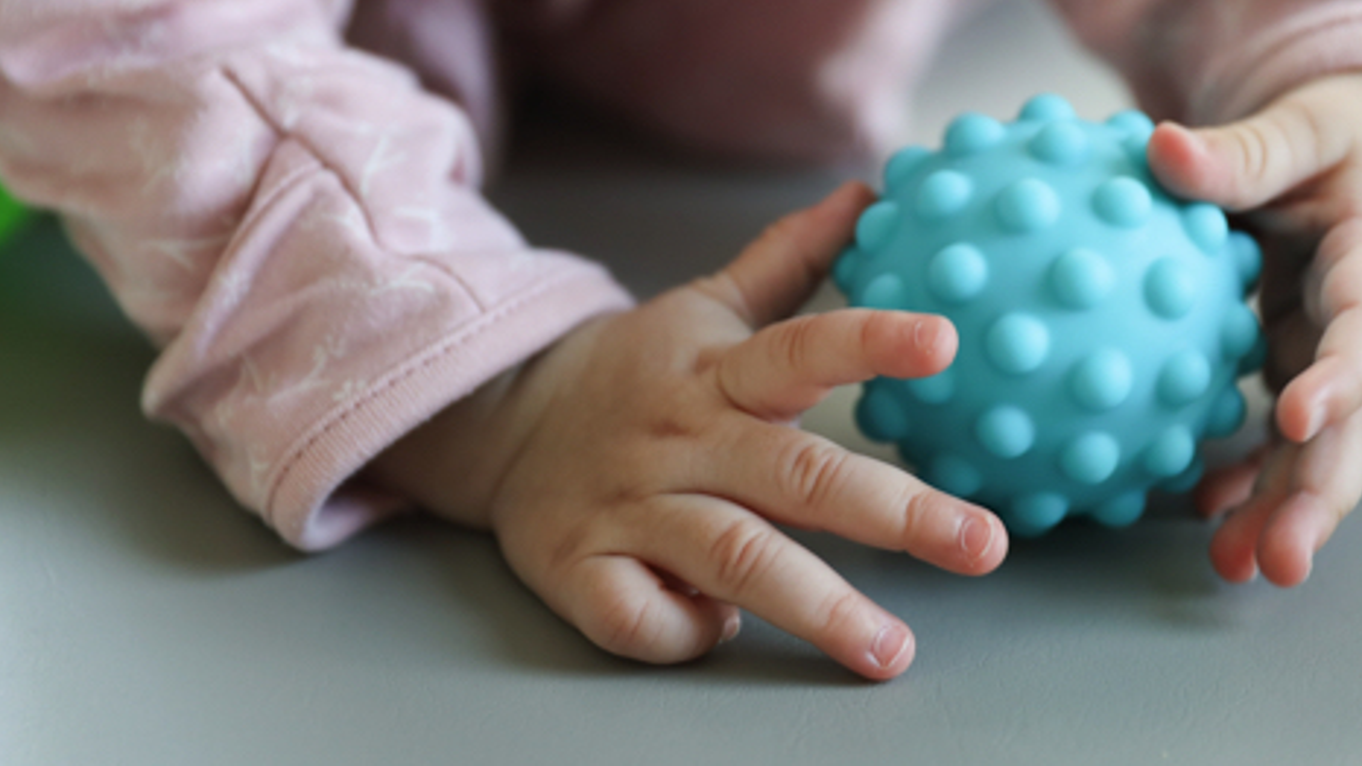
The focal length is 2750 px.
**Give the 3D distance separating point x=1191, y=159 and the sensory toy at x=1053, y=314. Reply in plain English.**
Estimated: 38 mm.

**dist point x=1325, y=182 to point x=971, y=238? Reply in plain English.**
76 mm or so.

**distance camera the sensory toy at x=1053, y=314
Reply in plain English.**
The sensory toy at x=1053, y=314 sits about 446 mm away.

